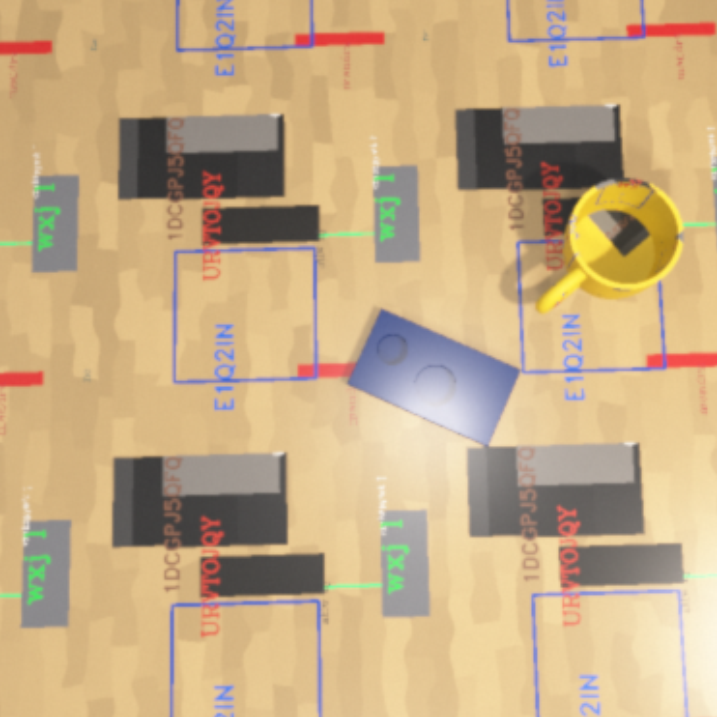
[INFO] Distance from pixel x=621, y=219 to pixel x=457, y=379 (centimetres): 16
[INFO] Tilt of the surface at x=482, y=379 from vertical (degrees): 90
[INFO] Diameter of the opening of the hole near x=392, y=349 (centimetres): 2
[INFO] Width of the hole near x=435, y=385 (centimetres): 3
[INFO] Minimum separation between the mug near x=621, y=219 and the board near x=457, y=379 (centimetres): 4
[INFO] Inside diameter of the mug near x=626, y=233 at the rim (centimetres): 7
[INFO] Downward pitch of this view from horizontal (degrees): 83
